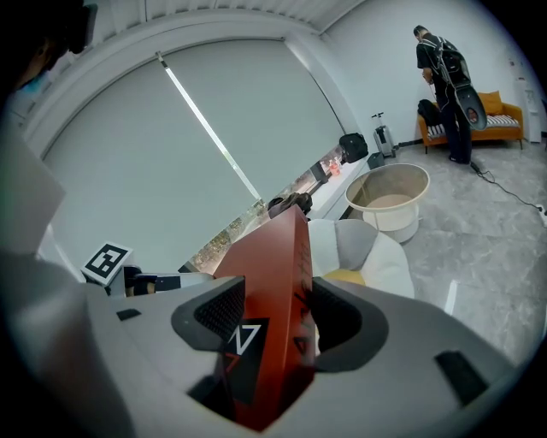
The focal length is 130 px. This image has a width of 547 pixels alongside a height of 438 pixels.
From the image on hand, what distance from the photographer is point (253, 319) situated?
0.096 m

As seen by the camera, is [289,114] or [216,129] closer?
[216,129]

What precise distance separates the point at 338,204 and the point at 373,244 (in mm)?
693

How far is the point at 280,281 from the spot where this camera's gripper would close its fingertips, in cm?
1.1

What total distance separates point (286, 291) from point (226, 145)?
108.0cm

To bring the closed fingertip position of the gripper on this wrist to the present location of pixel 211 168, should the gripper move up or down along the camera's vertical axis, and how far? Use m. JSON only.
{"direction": "up", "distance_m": 0.402}

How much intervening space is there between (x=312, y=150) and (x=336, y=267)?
3.946 ft

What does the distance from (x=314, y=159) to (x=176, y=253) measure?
5.164 feet

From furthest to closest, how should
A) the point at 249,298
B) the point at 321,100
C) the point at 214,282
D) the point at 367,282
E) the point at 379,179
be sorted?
the point at 321,100 > the point at 379,179 > the point at 367,282 > the point at 249,298 > the point at 214,282

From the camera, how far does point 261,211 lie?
130.4 cm

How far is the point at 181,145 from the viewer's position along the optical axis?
0.739 meters

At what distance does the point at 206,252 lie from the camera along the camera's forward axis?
1.052 metres

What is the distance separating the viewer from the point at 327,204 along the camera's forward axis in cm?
116.9

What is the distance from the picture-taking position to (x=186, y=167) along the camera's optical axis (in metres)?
0.777

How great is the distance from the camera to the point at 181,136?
2.385ft

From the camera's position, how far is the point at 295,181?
4.753 ft

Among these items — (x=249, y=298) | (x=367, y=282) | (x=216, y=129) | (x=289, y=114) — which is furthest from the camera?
(x=289, y=114)

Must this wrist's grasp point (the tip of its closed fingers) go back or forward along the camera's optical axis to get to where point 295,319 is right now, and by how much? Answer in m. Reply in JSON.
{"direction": "back", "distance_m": 0.023}

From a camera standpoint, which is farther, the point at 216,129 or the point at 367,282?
the point at 216,129

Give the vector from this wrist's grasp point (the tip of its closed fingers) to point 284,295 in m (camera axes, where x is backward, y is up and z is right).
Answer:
(0.009, -0.014, 0.012)

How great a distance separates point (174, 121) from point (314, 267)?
1.460 meters

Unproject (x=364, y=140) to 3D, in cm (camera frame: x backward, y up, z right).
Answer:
(-144.5, 103.1, 119.7)

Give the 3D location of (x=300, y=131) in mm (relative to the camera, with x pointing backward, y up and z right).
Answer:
(-1229, 897, 239)

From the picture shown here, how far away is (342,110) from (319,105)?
406mm

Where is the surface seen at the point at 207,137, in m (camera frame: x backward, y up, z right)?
(-0.820, 0.591, -0.537)

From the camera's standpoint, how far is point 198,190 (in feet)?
2.738

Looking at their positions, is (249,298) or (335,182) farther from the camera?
(335,182)
